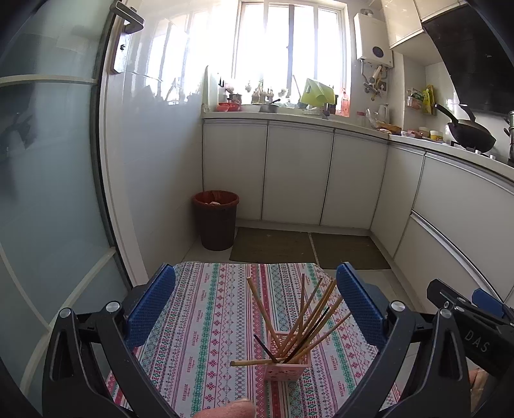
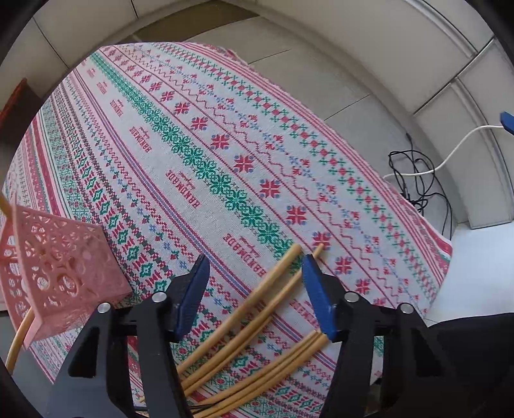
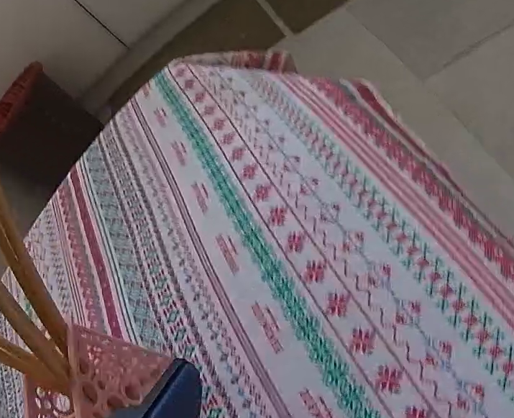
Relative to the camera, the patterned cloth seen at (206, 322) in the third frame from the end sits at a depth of 16 inches.
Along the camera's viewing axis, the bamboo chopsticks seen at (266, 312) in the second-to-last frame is 5 inches out.
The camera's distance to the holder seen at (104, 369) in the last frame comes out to 10 inches.
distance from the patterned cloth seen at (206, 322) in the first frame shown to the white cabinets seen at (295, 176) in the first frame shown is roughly 37 inches
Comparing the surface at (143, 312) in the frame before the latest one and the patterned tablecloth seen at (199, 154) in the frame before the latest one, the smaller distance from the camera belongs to the surface at (143, 312) in the frame before the latest one.
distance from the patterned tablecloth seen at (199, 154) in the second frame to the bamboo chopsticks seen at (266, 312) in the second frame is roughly 5 inches
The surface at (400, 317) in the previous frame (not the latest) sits 2 inches from the camera.
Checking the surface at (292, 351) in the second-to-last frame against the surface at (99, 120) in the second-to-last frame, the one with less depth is the surface at (292, 351) in the second-to-last frame.
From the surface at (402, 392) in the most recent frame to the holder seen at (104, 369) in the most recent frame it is 7 inches.
